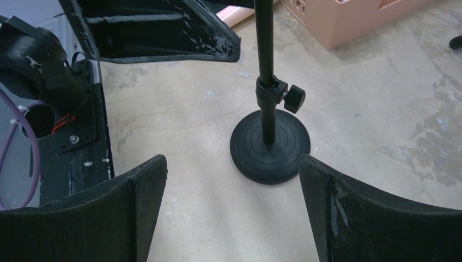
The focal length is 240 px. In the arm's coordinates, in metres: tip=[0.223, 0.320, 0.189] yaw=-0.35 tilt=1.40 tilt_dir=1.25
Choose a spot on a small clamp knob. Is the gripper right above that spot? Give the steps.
Small clamp knob: pixel (294, 97)
Where the gripper would land: (256, 213)
Gap right in the picture ≈ 0.048 m
Gap up in the picture ≈ 0.069 m
Picture right, in the arm's axes = (cos(yaw), sin(yaw)) = (cos(-0.35), sin(-0.35)) = (0.939, -0.343)
Picture up, in the arm's axes = (-sin(yaw), cos(yaw)) = (0.343, 0.939)
Move = gap right × picture right + gap up × picture up = 0.048 × (0.939, -0.343) + 0.069 × (0.343, 0.939) = (0.069, 0.048) m
Target = tip + move = (0.223, 0.320) + (0.069, 0.048) = (0.292, 0.368) m
Distance to move = √(0.069² + 0.048²) = 0.084 m
Lined up (within 0.02 m)? 0.084 ≥ 0.02, so no
